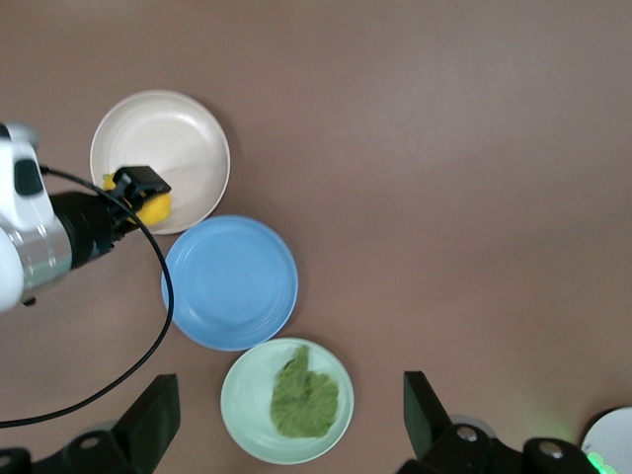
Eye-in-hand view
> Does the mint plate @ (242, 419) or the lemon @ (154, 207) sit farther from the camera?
The mint plate.
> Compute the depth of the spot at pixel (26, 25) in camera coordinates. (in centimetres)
I'd say 54.0cm.
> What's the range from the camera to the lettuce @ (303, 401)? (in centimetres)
Depth: 56.7cm.
